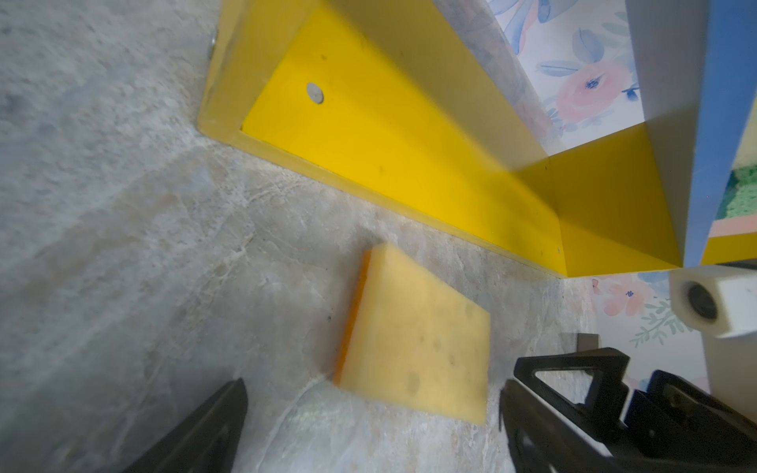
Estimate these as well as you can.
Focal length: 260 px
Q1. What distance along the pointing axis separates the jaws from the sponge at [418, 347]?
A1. 4.1 centimetres.

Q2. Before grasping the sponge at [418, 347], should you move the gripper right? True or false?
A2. True.

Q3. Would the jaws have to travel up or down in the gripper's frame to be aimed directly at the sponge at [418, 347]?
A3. Down.

